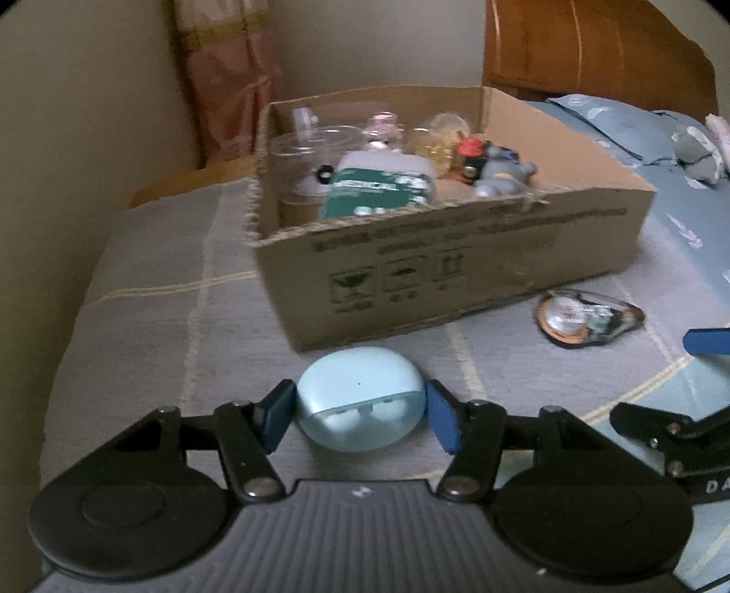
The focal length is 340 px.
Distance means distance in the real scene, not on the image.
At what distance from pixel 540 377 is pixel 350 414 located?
10.8 centimetres

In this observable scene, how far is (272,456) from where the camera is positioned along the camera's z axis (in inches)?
5.78

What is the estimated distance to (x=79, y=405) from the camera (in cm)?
15.8

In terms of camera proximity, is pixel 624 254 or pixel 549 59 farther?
pixel 549 59

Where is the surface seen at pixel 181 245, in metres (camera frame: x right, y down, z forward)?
(-0.152, -0.051, 0.254)

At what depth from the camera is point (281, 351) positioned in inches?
7.31

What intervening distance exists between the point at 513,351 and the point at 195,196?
32.0cm

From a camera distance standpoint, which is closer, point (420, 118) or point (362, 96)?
point (362, 96)

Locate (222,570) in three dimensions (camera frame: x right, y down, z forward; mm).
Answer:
(-21, 40, 37)

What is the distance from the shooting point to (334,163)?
23.2 cm

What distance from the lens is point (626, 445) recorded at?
0.131m

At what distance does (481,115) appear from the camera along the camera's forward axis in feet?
1.114

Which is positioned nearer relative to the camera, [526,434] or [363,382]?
[526,434]

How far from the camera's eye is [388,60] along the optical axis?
937 mm

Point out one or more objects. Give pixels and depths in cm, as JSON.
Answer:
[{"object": "cardboard box", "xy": [456, 256], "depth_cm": 15.5}, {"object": "pale blue earbud case", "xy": [361, 397], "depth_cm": 13.3}]

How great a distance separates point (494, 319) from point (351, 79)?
1104 mm

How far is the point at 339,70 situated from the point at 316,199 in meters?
0.994

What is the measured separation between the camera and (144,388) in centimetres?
16.9
